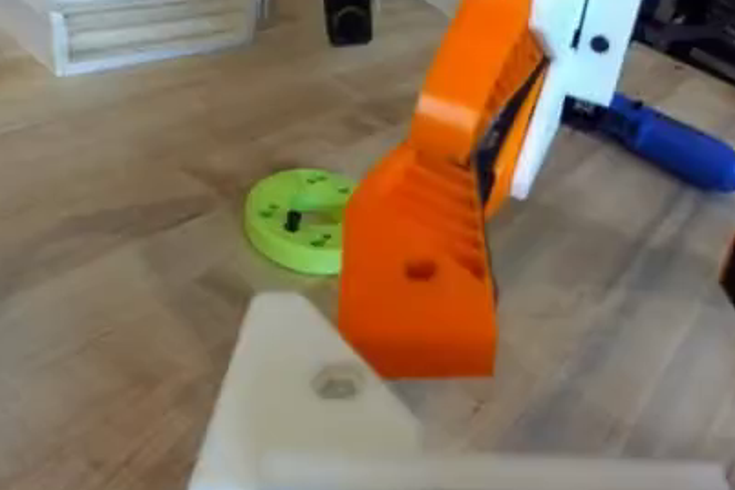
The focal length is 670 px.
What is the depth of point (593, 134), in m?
0.670
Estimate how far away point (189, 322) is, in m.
0.357
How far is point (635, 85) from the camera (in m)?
0.815
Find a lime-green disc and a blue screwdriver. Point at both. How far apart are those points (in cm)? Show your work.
Lime-green disc: pixel (293, 216), depth ~ 40.6 cm
Blue screwdriver: pixel (684, 150), depth ~ 61.6 cm
Difference across the image ~ 32.8 cm
Depth difference = 61.6 - 40.6 = 21.0 cm
Total distance = sqrt(difference across the image**2 + depth difference**2) = sqrt(32.8**2 + 21.0**2) = 38.9 cm
